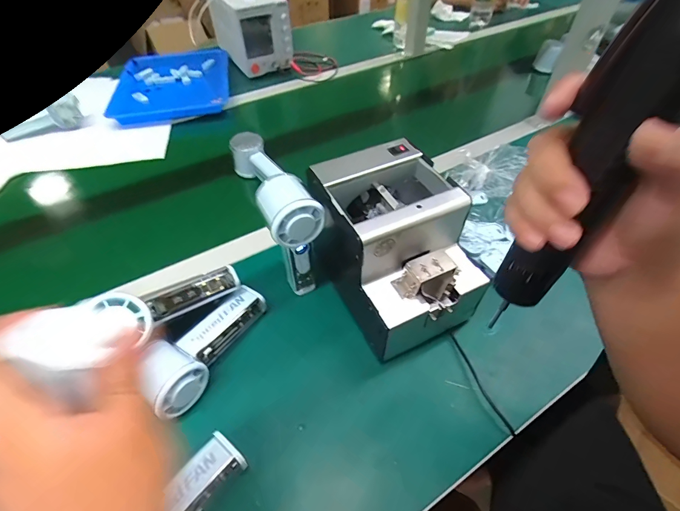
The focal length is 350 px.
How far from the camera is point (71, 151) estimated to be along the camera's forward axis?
66.3cm

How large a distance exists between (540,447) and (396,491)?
344 millimetres

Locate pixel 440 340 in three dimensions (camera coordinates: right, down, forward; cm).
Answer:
(11.3, 9.6, 39.5)

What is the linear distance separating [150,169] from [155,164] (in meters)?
0.020

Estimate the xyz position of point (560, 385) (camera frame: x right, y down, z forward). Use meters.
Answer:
(0.231, 0.136, 0.367)

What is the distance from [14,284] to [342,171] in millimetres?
911

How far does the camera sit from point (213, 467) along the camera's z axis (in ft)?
0.974

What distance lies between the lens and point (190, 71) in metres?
0.852

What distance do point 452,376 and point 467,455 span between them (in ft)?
0.241

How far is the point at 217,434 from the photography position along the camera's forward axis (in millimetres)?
314

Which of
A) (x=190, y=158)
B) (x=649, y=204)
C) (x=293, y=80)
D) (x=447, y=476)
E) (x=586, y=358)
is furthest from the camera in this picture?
(x=293, y=80)

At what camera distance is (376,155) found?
0.383 meters

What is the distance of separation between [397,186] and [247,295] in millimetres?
217

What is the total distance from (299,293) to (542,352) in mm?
287

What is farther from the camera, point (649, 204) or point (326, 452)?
point (326, 452)

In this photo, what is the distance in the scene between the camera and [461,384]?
370 millimetres

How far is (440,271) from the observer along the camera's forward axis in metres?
0.334

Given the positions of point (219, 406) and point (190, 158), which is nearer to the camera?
point (219, 406)

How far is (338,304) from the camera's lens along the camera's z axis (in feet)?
1.411

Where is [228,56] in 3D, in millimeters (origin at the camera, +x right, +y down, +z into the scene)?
(-278, -497, 877)

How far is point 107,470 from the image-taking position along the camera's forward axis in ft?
0.480

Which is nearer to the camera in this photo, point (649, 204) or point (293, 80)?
point (649, 204)

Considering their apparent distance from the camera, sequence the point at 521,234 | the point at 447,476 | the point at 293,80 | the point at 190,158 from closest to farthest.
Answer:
the point at 521,234 → the point at 447,476 → the point at 190,158 → the point at 293,80
